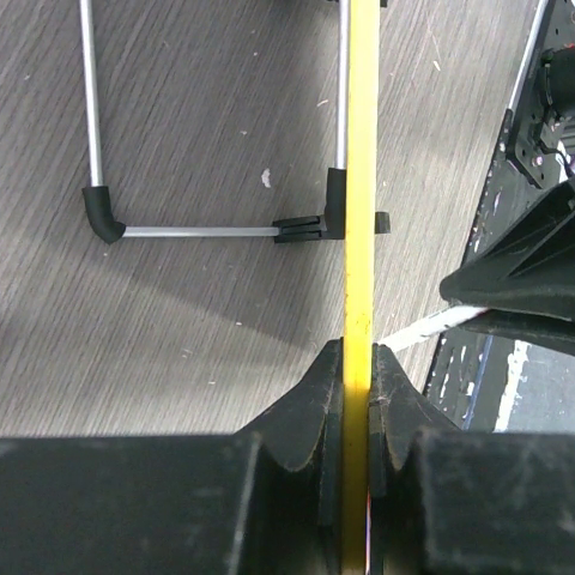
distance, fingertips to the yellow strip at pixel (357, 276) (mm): 45
